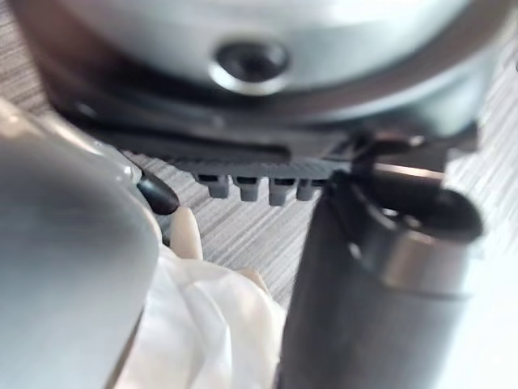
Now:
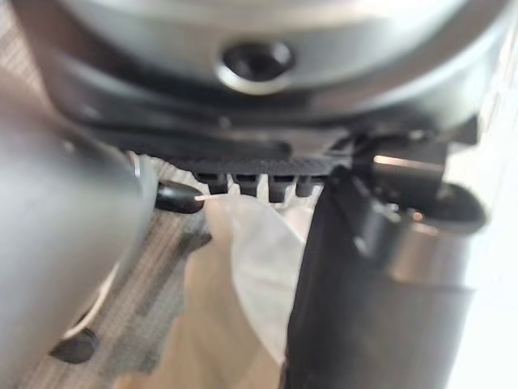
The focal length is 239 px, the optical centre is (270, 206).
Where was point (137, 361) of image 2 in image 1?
hidden
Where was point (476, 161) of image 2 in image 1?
hidden
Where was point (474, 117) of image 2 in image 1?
on the gripper
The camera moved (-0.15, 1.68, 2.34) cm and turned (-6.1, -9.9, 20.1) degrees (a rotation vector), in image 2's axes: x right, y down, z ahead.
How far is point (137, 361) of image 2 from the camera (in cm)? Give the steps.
Same point in image 1: hidden, so can't triangulate
Depth by eye ≈ 52.1 cm
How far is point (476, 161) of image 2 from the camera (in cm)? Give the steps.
Same point in image 1: hidden, so can't triangulate
Depth by eye ≈ 76.6 cm
